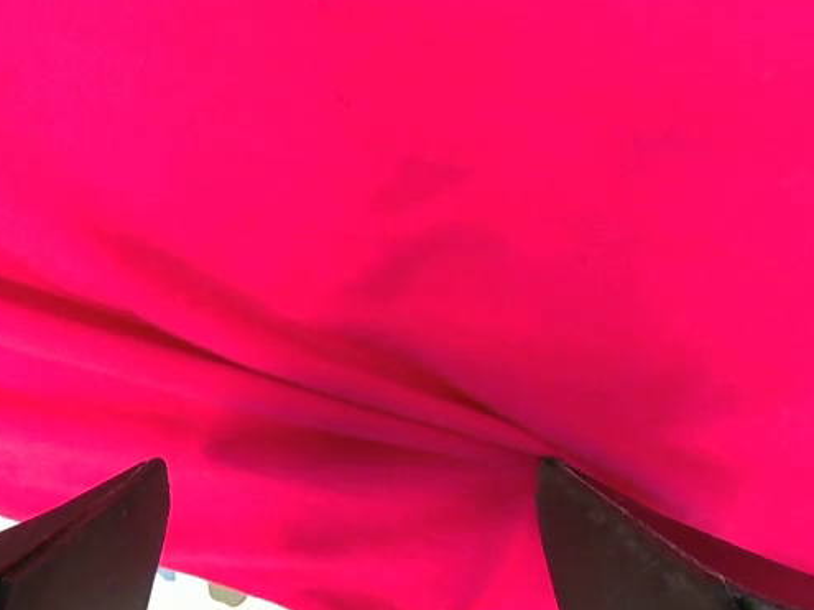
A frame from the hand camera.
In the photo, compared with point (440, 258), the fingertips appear lower.
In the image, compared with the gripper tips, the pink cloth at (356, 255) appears higher.
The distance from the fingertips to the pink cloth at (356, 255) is 5.0 cm.
